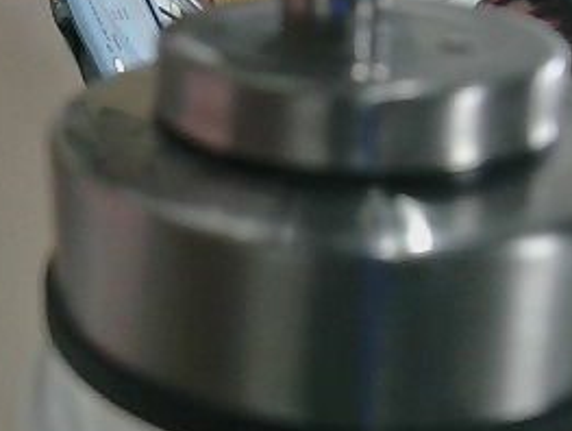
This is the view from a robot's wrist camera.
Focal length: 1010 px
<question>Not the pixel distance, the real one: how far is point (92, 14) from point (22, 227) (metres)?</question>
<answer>0.457 m</answer>
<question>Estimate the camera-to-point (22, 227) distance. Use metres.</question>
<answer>0.483 m</answer>
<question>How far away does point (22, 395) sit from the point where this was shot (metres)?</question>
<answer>0.427 m</answer>
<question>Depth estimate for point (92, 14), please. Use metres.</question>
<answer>0.896 m</answer>
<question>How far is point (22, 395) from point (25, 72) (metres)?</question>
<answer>0.202 m</answer>
